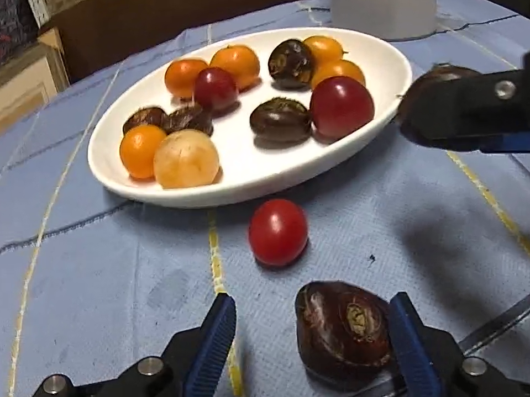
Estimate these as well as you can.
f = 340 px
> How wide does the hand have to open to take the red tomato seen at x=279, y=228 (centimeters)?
2.8 centimeters
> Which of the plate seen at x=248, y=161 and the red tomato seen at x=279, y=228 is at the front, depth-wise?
The red tomato
